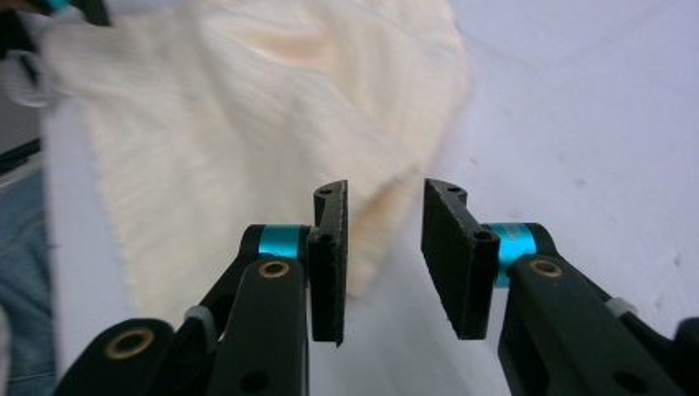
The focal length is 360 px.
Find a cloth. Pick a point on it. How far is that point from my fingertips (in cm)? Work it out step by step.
Where the fingertips would meet: at (377, 218), depth ≈ 11.2 cm
Cloth: at (256, 101), depth ≈ 21.7 cm
Forward = object depth − fingertip depth = 21.7 − 11.2 = 10.5 cm
Right of the fingertips ≈ -6.5 cm
Down from the fingertips ≈ -6.5 cm
Total distance = √(forward² + right² + down²) = √(10.5² + (-6.5)² + (-6.5)²) = 14.0 cm
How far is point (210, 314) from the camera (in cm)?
6.5
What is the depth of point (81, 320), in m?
0.157
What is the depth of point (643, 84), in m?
0.172
